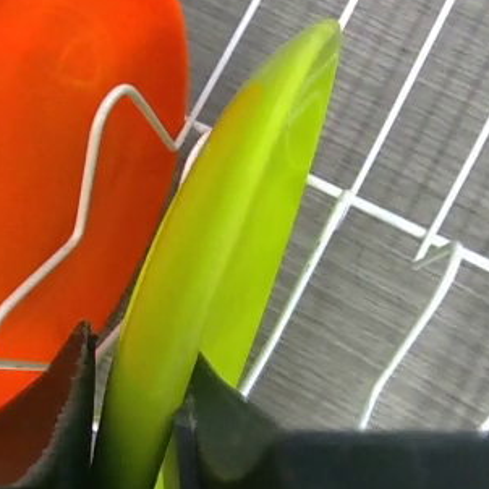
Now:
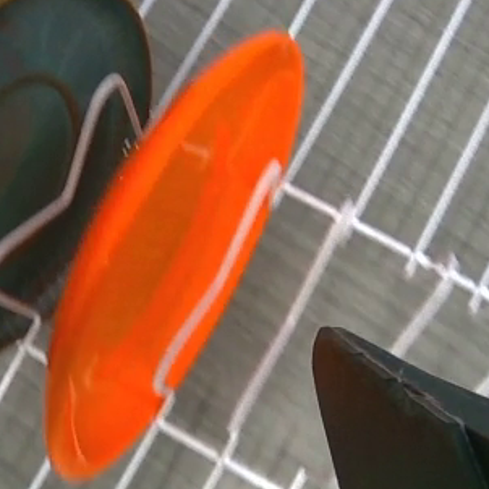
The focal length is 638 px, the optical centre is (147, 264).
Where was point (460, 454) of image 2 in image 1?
on the gripper
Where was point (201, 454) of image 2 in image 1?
hidden
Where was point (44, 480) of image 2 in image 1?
out of view
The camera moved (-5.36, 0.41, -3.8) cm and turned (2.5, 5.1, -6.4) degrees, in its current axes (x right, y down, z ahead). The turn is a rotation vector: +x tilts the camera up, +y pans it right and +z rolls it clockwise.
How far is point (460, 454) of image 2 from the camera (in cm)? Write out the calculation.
Same point in image 1: it moves with the camera, so can't triangulate
Estimated depth ≈ 8.5 cm
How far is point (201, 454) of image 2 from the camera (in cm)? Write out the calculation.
Same point in image 1: hidden, so can't triangulate
Estimated depth ≈ 26.9 cm
